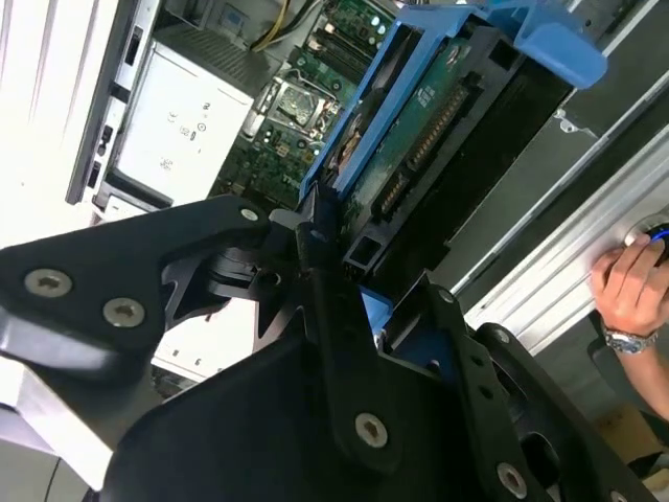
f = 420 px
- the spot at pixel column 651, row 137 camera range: 293 millimetres
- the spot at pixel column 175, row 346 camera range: 689 millimetres
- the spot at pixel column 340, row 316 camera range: 88 millimetres
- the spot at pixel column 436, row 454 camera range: 75 millimetres
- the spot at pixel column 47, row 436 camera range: 67 millimetres
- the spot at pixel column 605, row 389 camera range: 2071 millimetres
